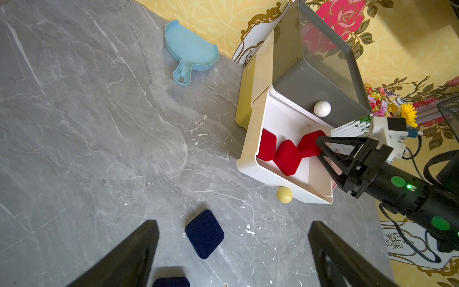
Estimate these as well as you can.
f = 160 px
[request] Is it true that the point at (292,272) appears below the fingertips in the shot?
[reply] Yes.
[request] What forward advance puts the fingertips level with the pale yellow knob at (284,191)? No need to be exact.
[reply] Estimated 16 centimeters.
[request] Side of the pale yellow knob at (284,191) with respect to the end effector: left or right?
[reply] I'm going with right.
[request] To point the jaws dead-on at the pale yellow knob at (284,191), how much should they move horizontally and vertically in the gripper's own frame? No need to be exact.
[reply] You'd move 10 centimeters right and 12 centimeters down.
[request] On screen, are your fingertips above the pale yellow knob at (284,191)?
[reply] No.
